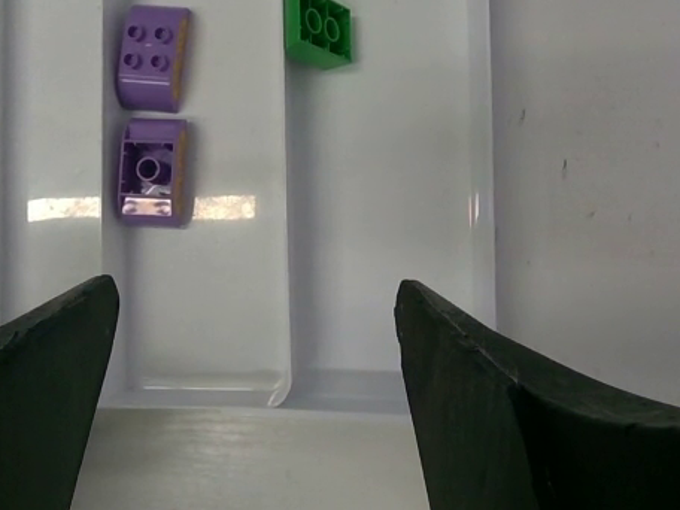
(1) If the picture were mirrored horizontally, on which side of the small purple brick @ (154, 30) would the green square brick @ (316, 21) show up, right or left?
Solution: Left.
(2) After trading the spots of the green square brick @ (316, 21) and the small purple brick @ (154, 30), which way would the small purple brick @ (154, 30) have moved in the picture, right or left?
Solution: Right.
